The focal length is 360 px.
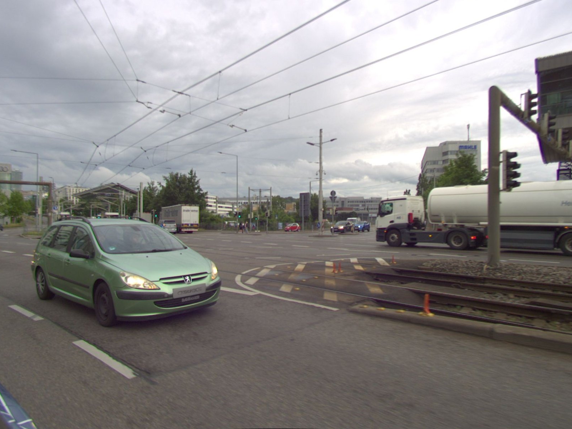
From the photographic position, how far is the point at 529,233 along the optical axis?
16.8m

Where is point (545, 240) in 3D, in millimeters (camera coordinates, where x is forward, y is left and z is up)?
(16257, -11642, -1124)

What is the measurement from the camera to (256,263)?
13581mm

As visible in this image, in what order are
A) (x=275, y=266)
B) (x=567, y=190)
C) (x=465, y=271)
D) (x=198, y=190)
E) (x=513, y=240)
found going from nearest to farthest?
(x=465, y=271) → (x=275, y=266) → (x=567, y=190) → (x=513, y=240) → (x=198, y=190)

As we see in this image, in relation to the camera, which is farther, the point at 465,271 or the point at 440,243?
the point at 440,243

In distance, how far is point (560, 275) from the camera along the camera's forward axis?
9429 millimetres

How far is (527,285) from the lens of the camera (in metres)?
9.04

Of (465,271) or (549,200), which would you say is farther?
(549,200)

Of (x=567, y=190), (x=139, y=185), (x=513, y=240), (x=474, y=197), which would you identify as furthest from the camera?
(x=139, y=185)

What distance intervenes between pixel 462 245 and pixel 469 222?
48.1 inches

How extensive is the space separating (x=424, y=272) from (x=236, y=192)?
4315cm

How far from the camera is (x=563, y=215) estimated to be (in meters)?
15.9

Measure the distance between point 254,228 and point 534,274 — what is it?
59173 millimetres

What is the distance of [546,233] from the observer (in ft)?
53.6

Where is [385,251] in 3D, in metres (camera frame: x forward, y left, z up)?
(18.97, -5.24, -1.89)

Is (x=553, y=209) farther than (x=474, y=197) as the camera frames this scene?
No

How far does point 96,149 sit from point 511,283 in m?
25.8

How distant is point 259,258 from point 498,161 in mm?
9594

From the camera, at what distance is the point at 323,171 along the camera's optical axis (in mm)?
36309

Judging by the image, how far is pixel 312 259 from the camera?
49.0 ft

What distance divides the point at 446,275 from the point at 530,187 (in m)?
9.96

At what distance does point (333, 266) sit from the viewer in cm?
1270

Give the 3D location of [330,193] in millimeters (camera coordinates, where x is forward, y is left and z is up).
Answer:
(38338, -4752, 2143)
